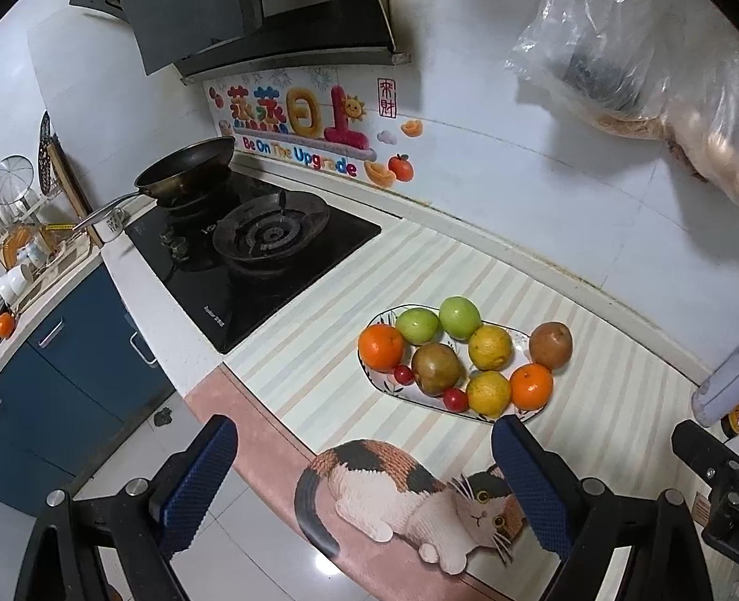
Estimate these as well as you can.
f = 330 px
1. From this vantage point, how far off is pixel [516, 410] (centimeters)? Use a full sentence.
The camera is separated from pixel [516, 410] by 38.6 cm.
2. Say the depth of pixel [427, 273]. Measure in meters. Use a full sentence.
The distance between the lens and pixel [427, 273] is 0.581 m.
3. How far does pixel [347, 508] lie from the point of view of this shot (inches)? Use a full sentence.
In camera coordinates, pixel [347, 508] has a depth of 12.9 in.
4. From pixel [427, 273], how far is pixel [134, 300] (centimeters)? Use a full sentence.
Between pixel [427, 273] and pixel [134, 300], the distance is 61.9 cm.
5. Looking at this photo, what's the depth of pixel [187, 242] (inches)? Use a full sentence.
The estimated depth of pixel [187, 242] from the camera is 25.5 in.
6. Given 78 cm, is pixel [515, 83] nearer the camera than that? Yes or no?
Yes
